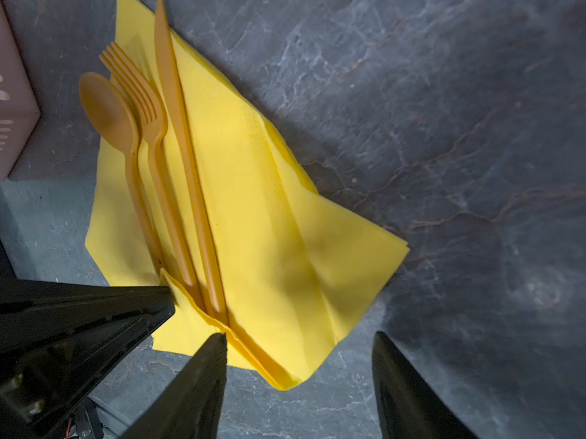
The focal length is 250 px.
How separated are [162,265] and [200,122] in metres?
0.100

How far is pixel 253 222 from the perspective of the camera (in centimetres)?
11.9

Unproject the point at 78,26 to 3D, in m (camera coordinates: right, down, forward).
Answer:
(-0.149, -0.126, 0.170)

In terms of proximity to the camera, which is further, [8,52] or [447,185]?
[8,52]

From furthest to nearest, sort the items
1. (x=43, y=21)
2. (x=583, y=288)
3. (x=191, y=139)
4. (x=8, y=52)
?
(x=8, y=52)
(x=43, y=21)
(x=191, y=139)
(x=583, y=288)

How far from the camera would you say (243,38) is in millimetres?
106

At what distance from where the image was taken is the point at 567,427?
0.258 feet

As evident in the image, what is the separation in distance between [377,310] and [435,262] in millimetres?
31

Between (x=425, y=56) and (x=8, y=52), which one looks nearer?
(x=425, y=56)

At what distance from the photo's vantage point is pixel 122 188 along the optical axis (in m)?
0.182

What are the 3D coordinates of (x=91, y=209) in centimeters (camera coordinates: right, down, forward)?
(-17.8, -0.9, 22.2)

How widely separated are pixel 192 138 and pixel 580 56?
14.7 centimetres

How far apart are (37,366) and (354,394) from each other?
0.501ft

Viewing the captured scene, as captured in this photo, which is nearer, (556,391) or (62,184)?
(556,391)

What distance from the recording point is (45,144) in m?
0.243

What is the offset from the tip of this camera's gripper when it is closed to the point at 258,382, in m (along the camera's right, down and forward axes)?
(-0.022, 0.046, 0.058)

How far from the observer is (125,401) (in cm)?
28.2

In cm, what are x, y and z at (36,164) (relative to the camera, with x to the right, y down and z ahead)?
(-27.5, -5.5, 26.8)

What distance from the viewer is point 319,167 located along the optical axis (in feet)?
0.334

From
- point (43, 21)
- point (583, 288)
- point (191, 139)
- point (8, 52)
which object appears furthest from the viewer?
point (8, 52)

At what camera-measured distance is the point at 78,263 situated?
0.267 m

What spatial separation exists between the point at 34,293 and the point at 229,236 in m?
0.099

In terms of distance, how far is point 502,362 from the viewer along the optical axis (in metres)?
0.084

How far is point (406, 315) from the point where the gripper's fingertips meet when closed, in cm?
4.5

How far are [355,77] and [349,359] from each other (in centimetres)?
11.3

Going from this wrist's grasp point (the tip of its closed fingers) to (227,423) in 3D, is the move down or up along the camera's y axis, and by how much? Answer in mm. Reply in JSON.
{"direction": "down", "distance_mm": 90}

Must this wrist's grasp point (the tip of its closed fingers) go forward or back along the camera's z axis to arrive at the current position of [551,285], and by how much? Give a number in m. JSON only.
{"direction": "back", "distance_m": 0.024}
